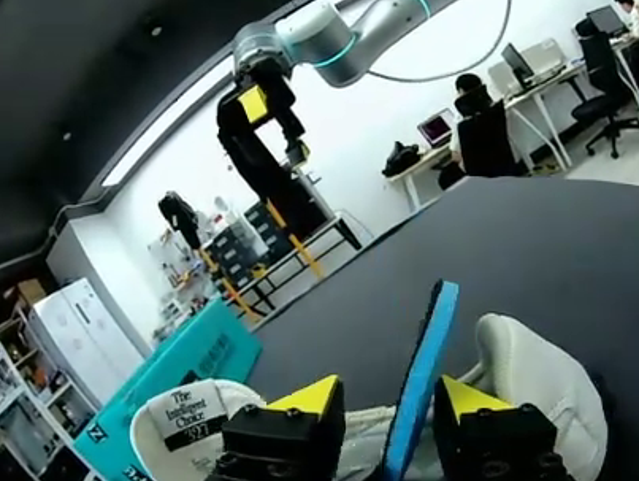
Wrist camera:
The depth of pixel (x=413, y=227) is 2.7 ft.
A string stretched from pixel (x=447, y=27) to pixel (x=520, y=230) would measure 10.9 ft.
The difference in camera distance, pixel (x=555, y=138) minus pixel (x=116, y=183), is -2.7 ft.
